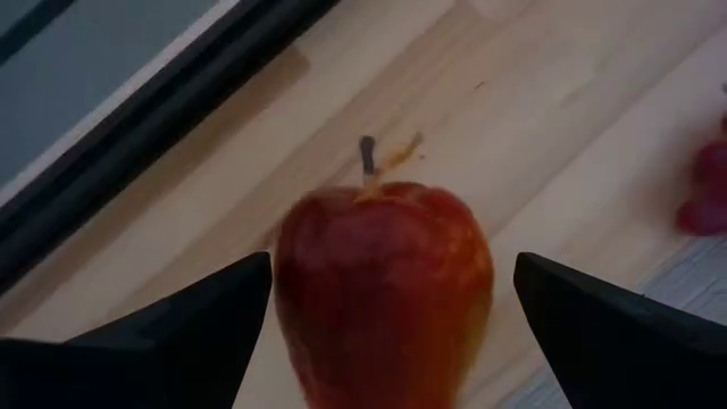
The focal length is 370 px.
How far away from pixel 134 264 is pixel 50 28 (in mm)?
123

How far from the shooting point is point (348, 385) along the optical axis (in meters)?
0.11

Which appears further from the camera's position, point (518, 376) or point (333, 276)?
point (518, 376)

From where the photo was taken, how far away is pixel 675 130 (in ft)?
0.54

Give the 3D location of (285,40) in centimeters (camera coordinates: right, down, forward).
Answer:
(-3.8, -7.9, 17.1)

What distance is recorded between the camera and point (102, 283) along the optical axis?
16.7 cm

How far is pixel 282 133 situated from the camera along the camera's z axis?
170 mm

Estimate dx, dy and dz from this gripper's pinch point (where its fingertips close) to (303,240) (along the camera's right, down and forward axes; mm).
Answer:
(-29, -10, 1)

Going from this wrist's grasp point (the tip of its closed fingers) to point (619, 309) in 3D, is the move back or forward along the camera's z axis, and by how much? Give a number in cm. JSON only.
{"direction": "back", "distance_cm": 3.9}

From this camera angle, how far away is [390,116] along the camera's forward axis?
16.9 centimetres

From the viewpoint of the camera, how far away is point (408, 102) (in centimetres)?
17.0

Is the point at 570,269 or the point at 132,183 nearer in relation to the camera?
the point at 570,269

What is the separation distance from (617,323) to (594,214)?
0.356 ft

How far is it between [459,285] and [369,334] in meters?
0.03

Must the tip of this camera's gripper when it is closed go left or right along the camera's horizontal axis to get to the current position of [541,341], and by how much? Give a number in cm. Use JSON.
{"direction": "right", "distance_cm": 3.5}

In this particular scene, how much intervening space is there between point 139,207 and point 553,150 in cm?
19.2

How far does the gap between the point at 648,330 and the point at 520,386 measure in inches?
4.32

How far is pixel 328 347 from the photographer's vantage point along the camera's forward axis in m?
0.11

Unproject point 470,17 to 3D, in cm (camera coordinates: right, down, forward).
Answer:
(4.9, -9.0, 17.3)

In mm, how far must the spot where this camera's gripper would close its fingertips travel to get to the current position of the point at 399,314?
12

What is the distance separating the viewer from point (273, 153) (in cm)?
16.9

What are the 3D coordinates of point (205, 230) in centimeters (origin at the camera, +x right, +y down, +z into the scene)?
(-7.4, 1.0, 16.7)

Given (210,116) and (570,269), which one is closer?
(570,269)

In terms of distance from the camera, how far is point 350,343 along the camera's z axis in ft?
0.35

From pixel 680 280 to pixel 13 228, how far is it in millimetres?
291
